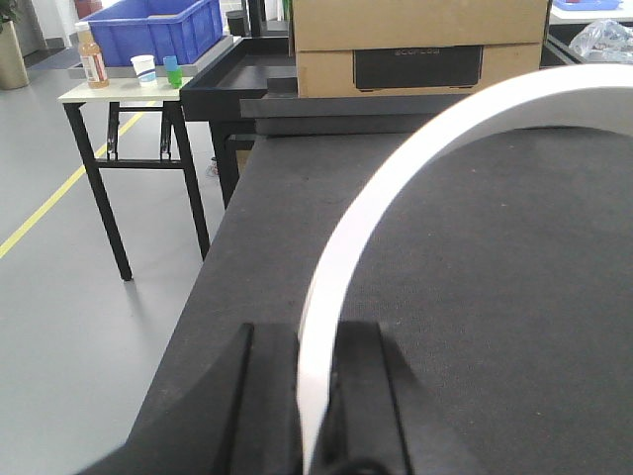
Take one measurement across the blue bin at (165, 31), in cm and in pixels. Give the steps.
Real size ≈ 45.4 cm
Opposite edges: (93, 34), (222, 30)
Size in the image = √((222 - 93)² + (34 - 30)²) = 129 px
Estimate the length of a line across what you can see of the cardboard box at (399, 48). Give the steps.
Real size ≈ 45.7 cm
Opposite edges: (296, 48), (541, 48)
Size in the image = 541 - 296 = 245 px
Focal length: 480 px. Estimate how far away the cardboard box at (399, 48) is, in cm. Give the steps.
Distance = focal length × real size / size in the image = 480 × 45.7 / 245 = 89.5 cm
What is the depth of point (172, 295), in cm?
175.1
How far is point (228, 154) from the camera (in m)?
1.585
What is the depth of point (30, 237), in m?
2.192
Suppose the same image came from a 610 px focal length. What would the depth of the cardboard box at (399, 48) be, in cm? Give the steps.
Distance = focal length × real size / size in the image = 610 × 45.7 / 245 = 113.8 cm
